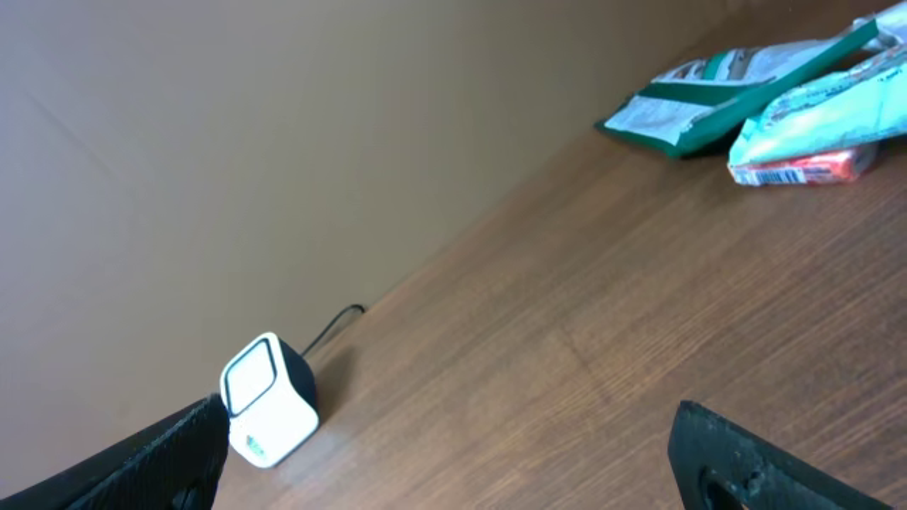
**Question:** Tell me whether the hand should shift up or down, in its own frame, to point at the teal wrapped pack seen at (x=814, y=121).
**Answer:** up

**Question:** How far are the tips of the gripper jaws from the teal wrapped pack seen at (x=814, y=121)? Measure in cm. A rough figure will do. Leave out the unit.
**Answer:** 33

